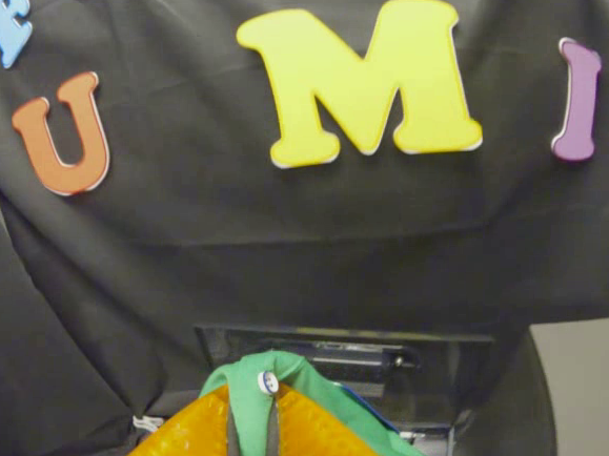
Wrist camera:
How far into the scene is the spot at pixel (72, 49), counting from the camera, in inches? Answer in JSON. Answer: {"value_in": 21.4}
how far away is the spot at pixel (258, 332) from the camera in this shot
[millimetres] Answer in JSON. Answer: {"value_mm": 369}
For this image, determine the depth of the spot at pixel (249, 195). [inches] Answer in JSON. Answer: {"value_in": 25.7}
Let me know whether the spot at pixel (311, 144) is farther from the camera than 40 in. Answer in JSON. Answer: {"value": false}
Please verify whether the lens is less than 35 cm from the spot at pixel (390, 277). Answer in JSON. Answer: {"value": false}
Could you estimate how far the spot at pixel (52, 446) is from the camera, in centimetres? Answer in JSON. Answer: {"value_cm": 70.7}
